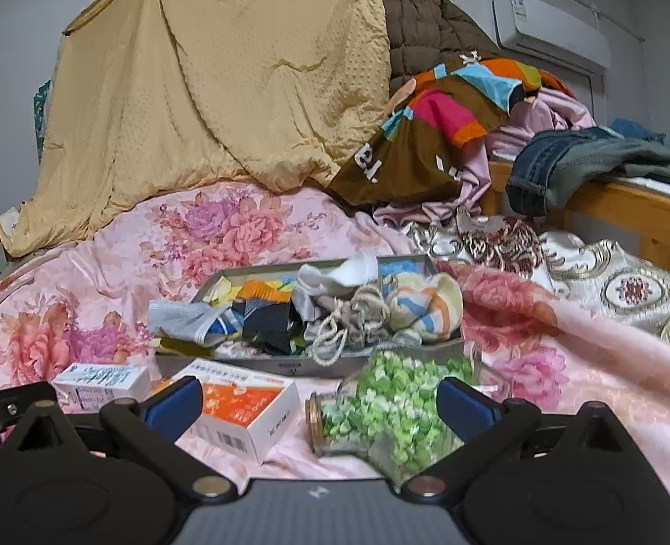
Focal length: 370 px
Q1. Depth of the surface at (198, 359) from the viewer?
(A) 23.4 cm
(B) 38.1 cm
A1. B

Q2. From this vantage point, how far off is the surface at (272, 470)?
(A) 14.9 cm
(B) 26.6 cm
A2. B

Q3. Taking the surface at (579, 418) as the reference, how far behind it is the surface at (40, 280) in depth?
(A) 38.8 cm
(B) 18.7 cm
A3. A

Q4. What distance is the surface at (475, 345) from the camera at?
(A) 30.5 cm
(B) 165.6 cm
(C) 94.2 cm
(D) 53.6 cm
A4. A

Q5. The surface at (132, 352) and the surface at (557, 57): which is further from the camera?
(A) the surface at (557, 57)
(B) the surface at (132, 352)
A5. A

Q6. Estimate the distance that separates the surface at (579, 418) and the surface at (40, 280).
(A) 15.9 cm
(B) 66.8 cm
(C) 136.8 cm
(D) 32.6 cm
A6. B

